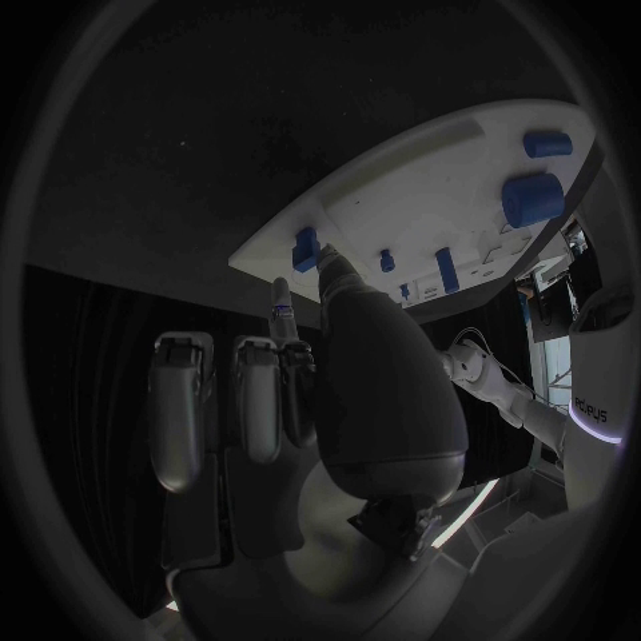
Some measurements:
Depth check: which is nearer the camera, the point at (287, 257) or the point at (351, 128)? point at (351, 128)
Which one is less deep in the scene, the point at (361, 253) or the point at (221, 144)? point at (221, 144)
Of the point at (206, 246) and the point at (266, 307), is the latter farther from the camera? Return a boolean. True
what is distance of the point at (343, 191) to the camera
Use centimetres. Leave out the unit. 10.0
